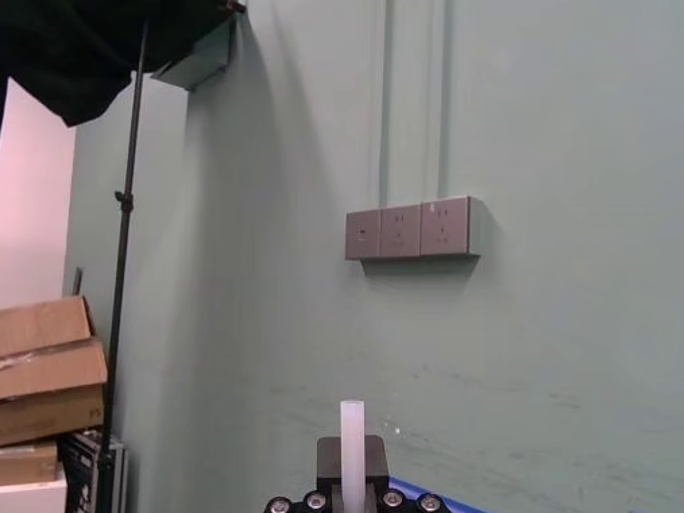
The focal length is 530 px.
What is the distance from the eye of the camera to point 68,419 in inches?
66.57

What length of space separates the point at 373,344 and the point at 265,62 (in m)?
0.757

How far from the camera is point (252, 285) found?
1.240m

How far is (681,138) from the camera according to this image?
24.72 inches

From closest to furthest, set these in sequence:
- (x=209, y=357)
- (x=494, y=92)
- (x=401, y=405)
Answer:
1. (x=494, y=92)
2. (x=401, y=405)
3. (x=209, y=357)

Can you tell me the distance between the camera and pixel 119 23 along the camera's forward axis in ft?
3.645

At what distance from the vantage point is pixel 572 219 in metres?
0.709

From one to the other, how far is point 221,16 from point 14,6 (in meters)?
0.434

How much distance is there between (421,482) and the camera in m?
0.842

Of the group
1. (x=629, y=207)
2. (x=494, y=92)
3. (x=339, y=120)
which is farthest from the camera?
(x=339, y=120)

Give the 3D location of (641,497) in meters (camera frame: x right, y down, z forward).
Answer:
(0.344, 0.278, 0.619)

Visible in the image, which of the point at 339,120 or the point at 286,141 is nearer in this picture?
the point at 339,120

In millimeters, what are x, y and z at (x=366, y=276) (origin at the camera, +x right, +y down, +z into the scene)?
(43, 36, 972)

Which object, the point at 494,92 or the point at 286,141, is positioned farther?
the point at 286,141

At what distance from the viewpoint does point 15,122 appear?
230.1 cm

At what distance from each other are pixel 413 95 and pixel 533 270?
38.1 cm

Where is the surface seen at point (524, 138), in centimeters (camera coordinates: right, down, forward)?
(25.9, -16.8, 77.1)

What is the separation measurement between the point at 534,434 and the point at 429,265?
0.968 ft

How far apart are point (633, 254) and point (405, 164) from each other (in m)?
0.399

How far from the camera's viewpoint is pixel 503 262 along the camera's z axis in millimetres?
774

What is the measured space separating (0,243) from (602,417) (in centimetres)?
244.2

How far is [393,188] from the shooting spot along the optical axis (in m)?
0.944

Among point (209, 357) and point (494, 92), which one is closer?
point (494, 92)
